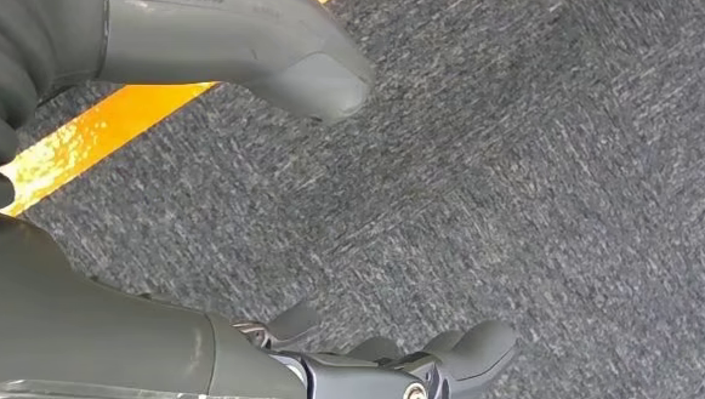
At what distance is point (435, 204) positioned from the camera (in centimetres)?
76.6

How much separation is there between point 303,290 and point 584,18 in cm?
58.1

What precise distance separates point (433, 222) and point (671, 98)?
0.425 metres

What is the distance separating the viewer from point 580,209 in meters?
0.788

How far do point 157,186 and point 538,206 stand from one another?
0.551m

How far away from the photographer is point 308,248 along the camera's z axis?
75.0 cm

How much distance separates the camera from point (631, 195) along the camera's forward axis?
79.6cm

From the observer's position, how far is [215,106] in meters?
0.725

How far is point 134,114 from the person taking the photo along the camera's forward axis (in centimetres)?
71.4

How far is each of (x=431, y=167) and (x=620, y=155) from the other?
0.988ft

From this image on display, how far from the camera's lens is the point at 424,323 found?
0.773 meters

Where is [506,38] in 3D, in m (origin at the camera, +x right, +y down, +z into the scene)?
(0.227, -0.237, 0.764)

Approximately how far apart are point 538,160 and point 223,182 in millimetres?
461

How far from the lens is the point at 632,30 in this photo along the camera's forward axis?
783mm

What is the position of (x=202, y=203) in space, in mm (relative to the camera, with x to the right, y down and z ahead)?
(-207, 5, 730)

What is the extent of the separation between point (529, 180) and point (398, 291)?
0.849 feet

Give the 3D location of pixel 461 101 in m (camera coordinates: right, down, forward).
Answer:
(0.160, -0.144, 0.762)

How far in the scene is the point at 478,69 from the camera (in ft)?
2.500
